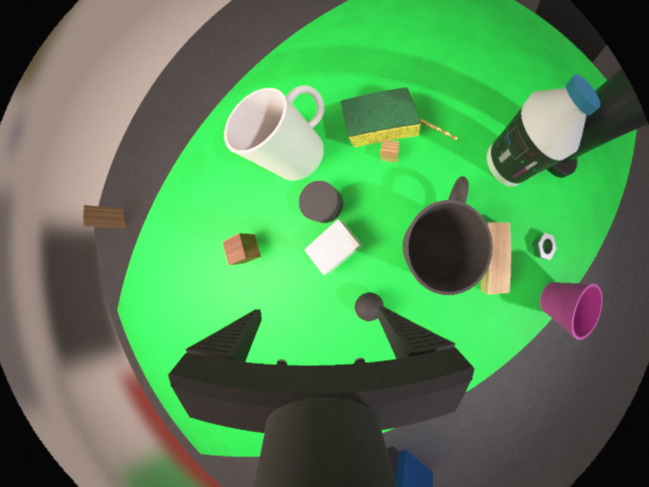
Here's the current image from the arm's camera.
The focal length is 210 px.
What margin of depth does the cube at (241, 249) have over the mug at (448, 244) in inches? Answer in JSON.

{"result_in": 2.3}

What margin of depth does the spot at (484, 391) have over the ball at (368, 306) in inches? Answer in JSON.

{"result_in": 20.9}

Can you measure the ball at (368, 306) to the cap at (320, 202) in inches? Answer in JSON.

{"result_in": 5.4}

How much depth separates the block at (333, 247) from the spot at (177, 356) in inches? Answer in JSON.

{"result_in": 6.7}

